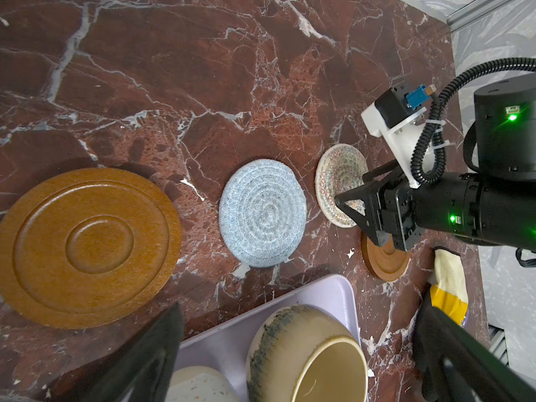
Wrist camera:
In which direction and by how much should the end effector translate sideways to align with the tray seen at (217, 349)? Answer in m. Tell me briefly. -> Just about 0.077 m left.
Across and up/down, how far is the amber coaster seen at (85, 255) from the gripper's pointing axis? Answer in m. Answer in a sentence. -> The sideways and vertical offset from the gripper's axis to the amber coaster seen at (85, 255) is 0.159 m left and 0.041 m down.
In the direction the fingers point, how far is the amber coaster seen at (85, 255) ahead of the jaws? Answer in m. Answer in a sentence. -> The amber coaster seen at (85, 255) is 0.082 m ahead.
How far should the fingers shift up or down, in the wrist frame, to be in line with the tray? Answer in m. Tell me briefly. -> Approximately 0.151 m down.
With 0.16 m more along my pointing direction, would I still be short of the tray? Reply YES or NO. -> NO
